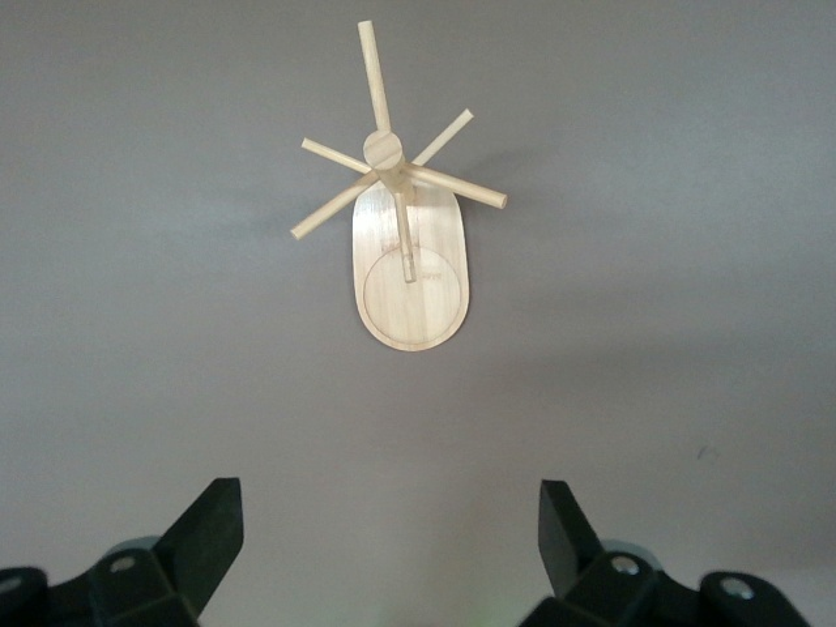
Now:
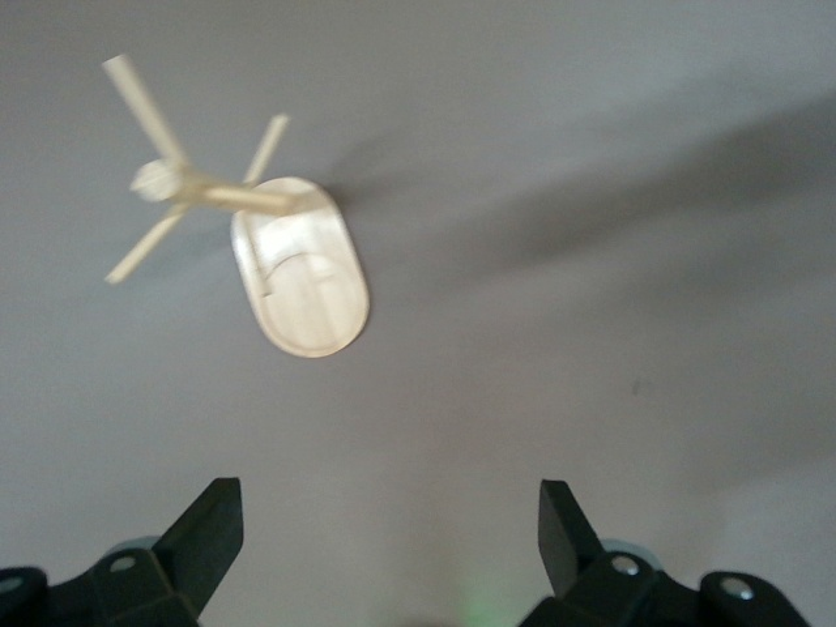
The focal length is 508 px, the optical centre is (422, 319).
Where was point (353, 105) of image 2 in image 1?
[502, 115]
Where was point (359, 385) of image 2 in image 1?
[436, 387]
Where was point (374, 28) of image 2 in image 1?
[542, 46]
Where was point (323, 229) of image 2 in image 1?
[443, 226]
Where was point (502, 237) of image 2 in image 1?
[611, 276]
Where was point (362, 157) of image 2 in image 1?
[498, 167]
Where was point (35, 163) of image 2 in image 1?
[178, 96]
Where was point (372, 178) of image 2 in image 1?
[502, 189]
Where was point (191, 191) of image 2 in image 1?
[400, 166]
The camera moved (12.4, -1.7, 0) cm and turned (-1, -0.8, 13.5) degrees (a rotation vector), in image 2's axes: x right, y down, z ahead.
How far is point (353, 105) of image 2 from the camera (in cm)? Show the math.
Same point in image 1: (502, 115)
Lens distortion: small
Corrected for the turn = (502, 115) rotated by (1, 0.8, -13.5) degrees = (458, 90)
Parallax in x = 458 - 353 = 105 px
Pixels from centre = 458 - 422 = 36 px
Depth = (focal length · move right - pixels from centre · move ahead) / parallax = (508 · 12.4 - 36 · 0) / 105 = (6299.2 - 0) / 105 = 6299.2 / 105 = 60.0 cm
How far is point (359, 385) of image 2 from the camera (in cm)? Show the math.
Same point in image 1: (436, 387)
Lens distortion: small
Corrected for the turn = (436, 387) rotated by (1, 0.8, -13.5) degrees = (457, 372)
Parallax in x = 457 - 359 = 98 px
Pixels from centre = 457 - 422 = 35 px
Depth = (focal length · move right - pixels from centre · move ahead) / parallax = (508 · 12.4 - 35 · 0) / 98 = (6299.2 - 0) / 98 = 6299.2 / 98 = 64.3 cm
